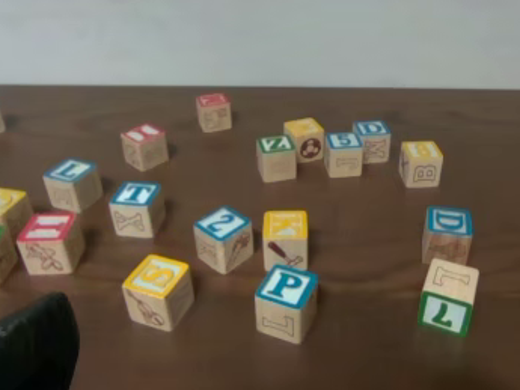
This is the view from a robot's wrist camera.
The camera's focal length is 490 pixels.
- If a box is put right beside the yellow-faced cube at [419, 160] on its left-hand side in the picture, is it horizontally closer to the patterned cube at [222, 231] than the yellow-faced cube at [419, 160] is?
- Yes
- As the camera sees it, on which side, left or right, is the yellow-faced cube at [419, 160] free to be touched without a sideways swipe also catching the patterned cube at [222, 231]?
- Right
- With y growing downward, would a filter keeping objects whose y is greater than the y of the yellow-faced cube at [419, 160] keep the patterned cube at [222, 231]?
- Yes
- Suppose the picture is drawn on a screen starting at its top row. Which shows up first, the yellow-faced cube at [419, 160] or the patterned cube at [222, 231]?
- The yellow-faced cube
